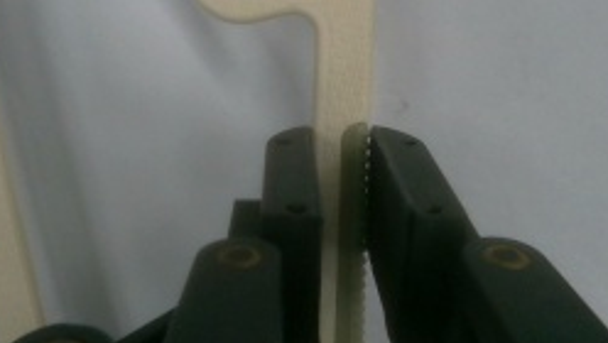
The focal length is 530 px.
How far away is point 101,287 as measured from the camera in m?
0.131

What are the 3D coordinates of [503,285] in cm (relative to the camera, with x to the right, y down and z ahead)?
(2.4, 1.4, 6.5)

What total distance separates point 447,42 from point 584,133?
4.2 centimetres

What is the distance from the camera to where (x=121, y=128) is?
12.4 cm

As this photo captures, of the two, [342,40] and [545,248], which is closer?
[342,40]

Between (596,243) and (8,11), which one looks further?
(596,243)

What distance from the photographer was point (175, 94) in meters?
0.123

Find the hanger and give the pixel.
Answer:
(342,25)

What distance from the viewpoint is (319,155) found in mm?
91

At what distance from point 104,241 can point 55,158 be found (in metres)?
0.023

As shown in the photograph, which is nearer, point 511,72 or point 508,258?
point 508,258

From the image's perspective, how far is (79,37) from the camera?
119 mm

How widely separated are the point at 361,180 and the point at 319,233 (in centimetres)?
2.1

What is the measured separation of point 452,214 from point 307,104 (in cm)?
5.9

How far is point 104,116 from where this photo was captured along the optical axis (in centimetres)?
12.3

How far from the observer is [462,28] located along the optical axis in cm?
12.6

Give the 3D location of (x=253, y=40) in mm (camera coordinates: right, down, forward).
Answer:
(-12, -31, 122)

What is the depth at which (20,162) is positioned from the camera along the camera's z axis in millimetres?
123
